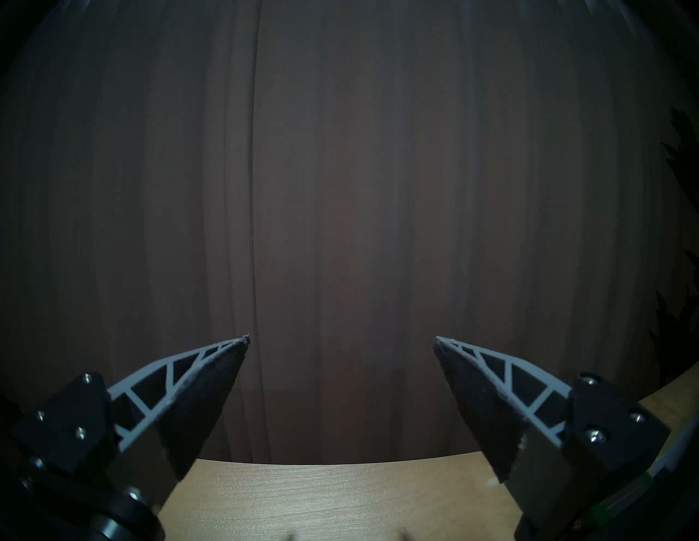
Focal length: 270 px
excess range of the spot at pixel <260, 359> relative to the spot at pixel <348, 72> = 137 millimetres.
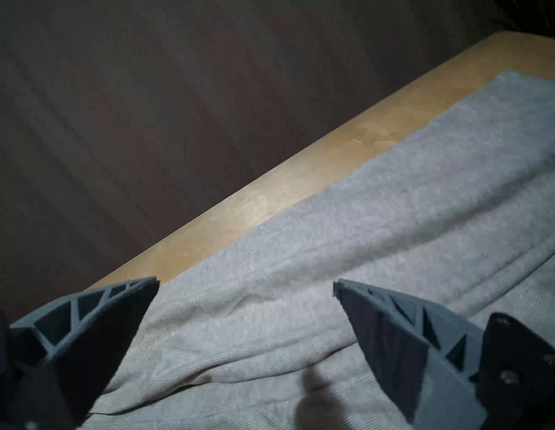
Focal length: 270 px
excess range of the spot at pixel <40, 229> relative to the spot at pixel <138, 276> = 586 millimetres.
